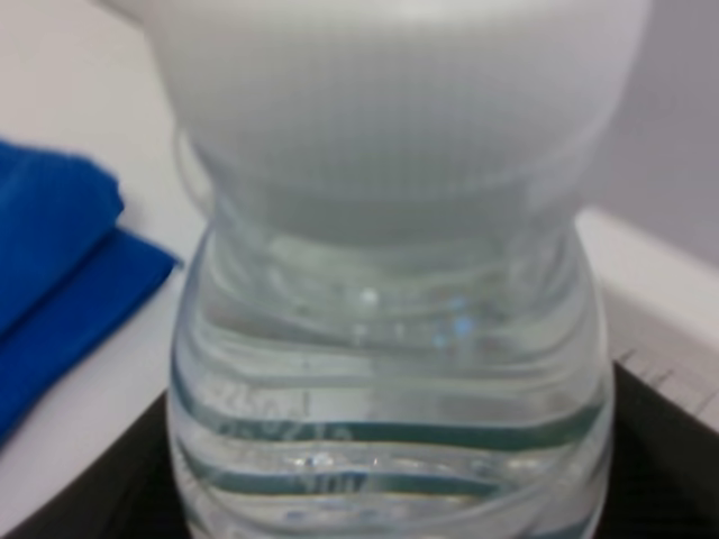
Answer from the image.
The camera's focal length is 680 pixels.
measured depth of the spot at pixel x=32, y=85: 0.333 metres.
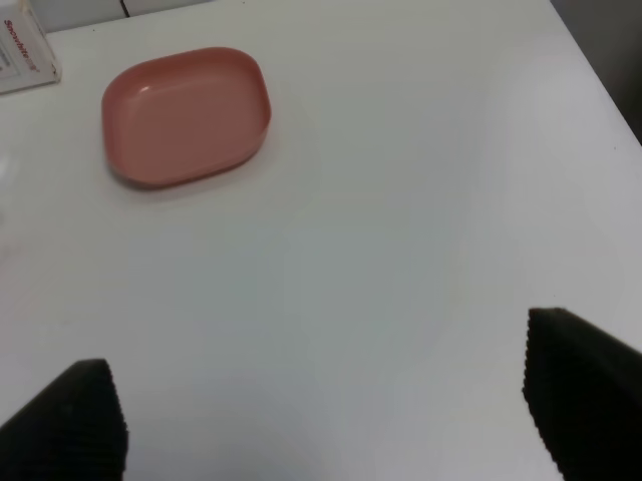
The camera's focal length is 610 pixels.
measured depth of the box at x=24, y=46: 0.478 metres.
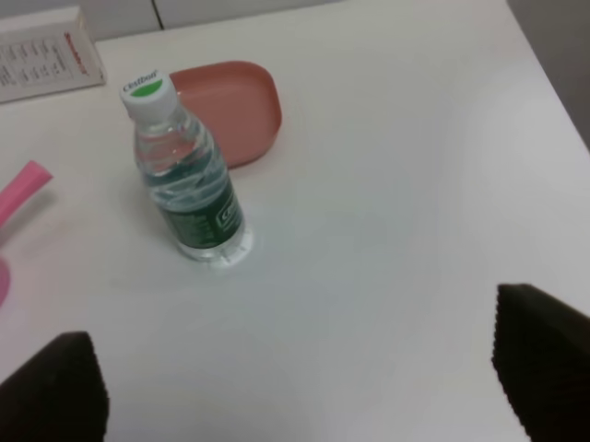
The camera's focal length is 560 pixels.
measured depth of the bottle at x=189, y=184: 0.351 metres.
